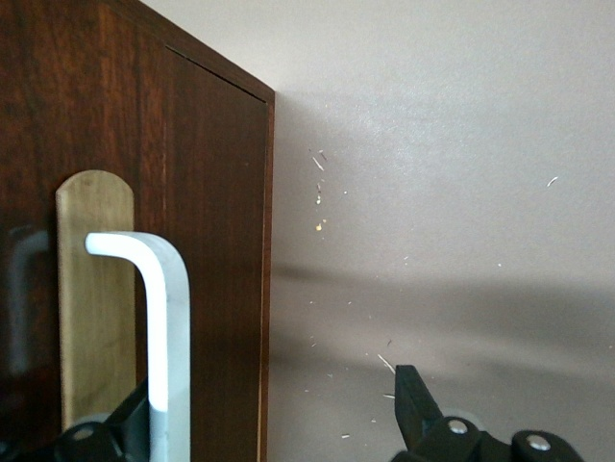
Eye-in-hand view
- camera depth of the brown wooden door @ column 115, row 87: 5.3 inches.
